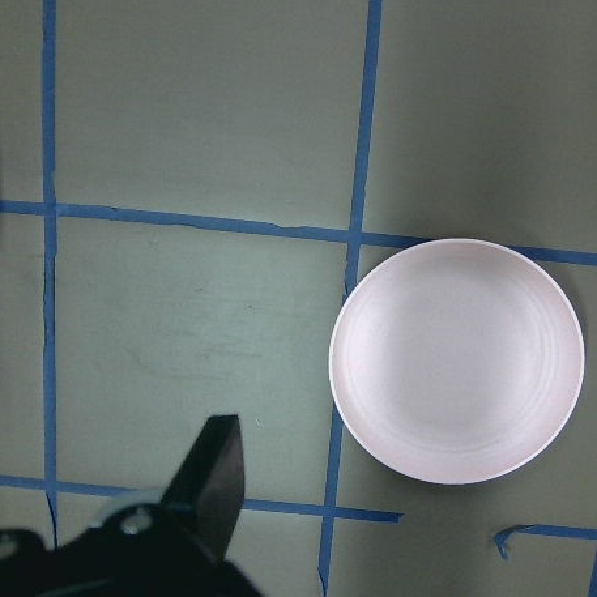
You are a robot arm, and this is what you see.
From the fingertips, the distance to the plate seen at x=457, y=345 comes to 0.339 m.
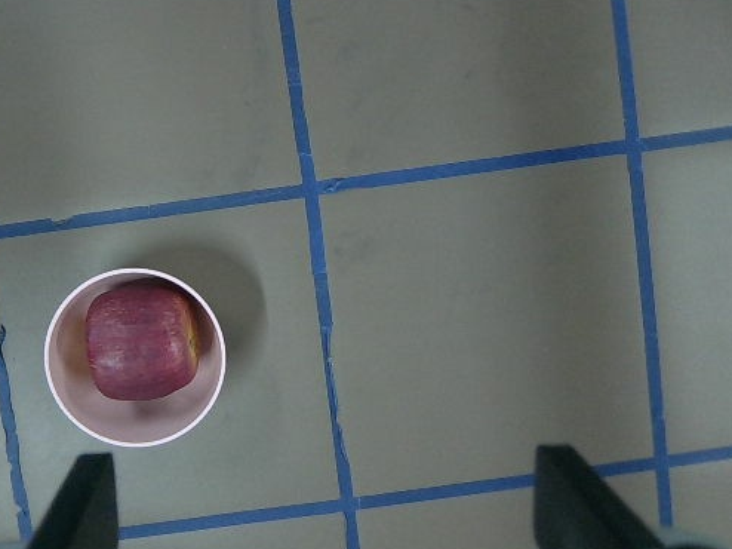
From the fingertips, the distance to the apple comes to 0.317 m.
